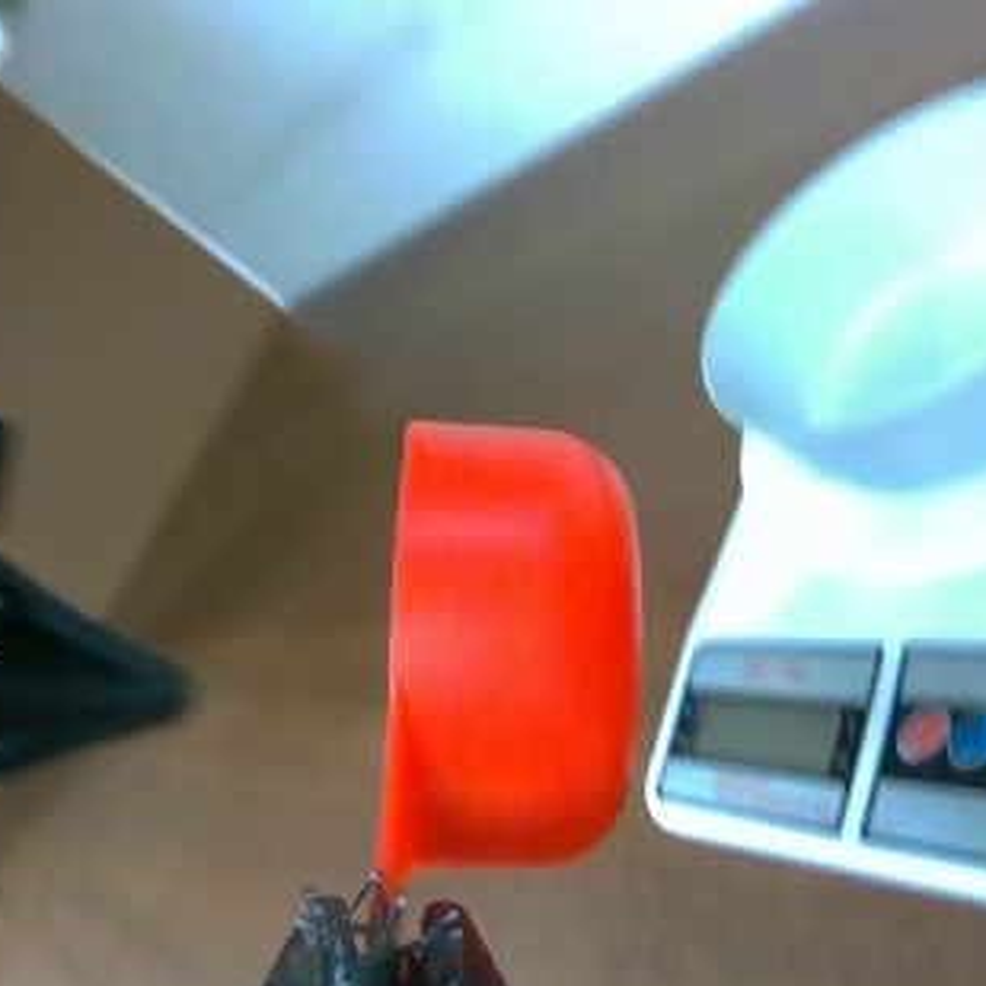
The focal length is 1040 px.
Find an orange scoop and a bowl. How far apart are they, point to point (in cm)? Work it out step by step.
Orange scoop: at (515, 579), depth ≈ 10.3 cm
Bowl: at (933, 298), depth ≈ 32.5 cm
Gap across the image ≈ 17.9 cm
Depth gap = 32.5 − 10.3 = 22.2 cm
Distance = √(gap across the image² + depth gap²) = √(17.9² + 22.2²) = 28.5 cm
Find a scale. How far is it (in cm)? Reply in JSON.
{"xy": [946, 722], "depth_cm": 27.1}
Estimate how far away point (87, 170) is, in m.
1.03
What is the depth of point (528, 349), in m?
0.62
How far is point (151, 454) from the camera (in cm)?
102.6
